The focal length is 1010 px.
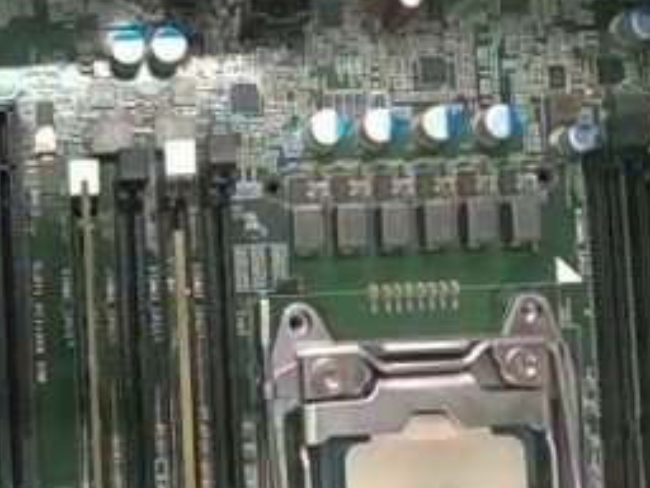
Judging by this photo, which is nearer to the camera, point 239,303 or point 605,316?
point 239,303

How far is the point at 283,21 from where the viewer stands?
9.62 inches

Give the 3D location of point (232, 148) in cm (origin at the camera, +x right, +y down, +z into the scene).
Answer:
(-2.1, -2.1, 22.2)

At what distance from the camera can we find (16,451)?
220 millimetres

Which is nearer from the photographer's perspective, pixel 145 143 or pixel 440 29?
pixel 145 143

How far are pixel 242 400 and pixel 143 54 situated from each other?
0.084 meters

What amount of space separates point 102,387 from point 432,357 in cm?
7.7

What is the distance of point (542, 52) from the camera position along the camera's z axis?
0.853 ft

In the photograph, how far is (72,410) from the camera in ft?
0.740

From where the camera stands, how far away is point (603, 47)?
0.264 metres

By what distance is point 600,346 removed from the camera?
258mm

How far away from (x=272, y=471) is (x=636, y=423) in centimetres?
8.8

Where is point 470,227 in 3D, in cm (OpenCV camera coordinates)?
(3.3, -0.4, 24.6)

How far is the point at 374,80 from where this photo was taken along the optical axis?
249 millimetres

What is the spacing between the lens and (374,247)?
24.6 cm

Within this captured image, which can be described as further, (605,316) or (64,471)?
(605,316)

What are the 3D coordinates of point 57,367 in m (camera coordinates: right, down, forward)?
(-0.061, 0.028, 0.226)

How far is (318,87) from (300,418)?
0.257ft

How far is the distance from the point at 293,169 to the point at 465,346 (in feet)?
0.190

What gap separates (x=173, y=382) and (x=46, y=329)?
32 millimetres

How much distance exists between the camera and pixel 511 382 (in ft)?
0.810
